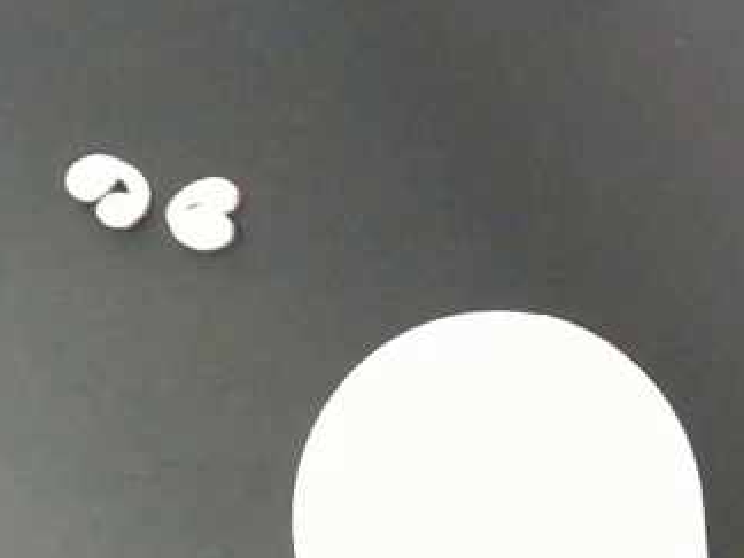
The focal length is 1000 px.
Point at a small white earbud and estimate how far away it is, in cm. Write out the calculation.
Position in the image: (106, 184)
Edge pixels: (78, 159), (143, 217)
Size in the image = √((143 - 78)² + (217 - 159)²) = 87 px
Real size ≈ 3.2 cm
Depth = focal length · real size / size in the image = 1000 · 3.2 / 87 = 36.8 cm
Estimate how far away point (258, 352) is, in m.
0.34
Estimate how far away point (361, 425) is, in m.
0.09
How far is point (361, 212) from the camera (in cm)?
37.8
